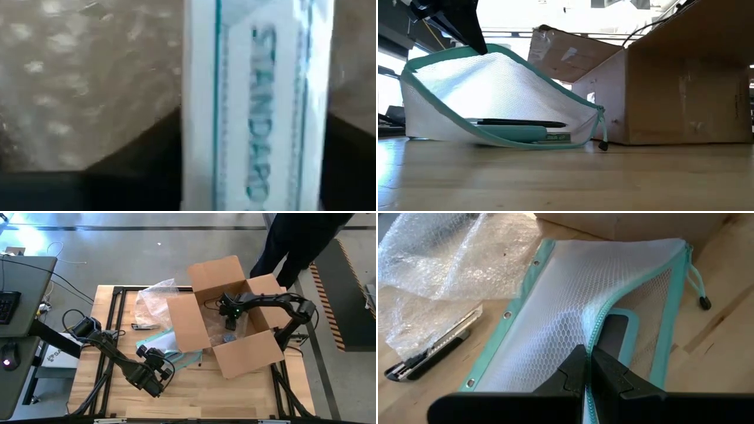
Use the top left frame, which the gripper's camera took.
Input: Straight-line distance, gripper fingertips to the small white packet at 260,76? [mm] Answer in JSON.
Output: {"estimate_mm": 48}
